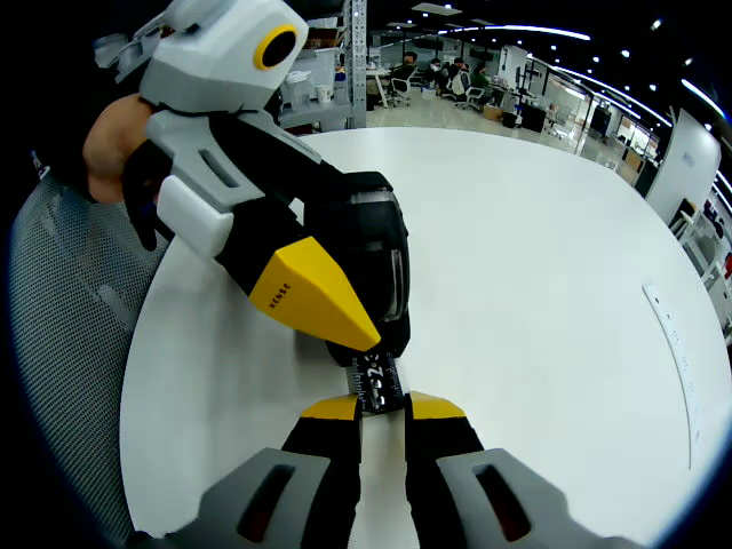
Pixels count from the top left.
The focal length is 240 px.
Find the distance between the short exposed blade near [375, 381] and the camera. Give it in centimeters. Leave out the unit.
11
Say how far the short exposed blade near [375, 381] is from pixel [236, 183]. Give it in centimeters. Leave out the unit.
11
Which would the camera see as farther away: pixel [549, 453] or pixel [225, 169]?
pixel [549, 453]
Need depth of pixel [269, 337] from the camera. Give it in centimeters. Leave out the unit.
15
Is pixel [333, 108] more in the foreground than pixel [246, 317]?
no
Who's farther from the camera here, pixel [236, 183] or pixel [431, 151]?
pixel [431, 151]
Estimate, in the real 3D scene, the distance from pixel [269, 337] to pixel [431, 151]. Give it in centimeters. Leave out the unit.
35
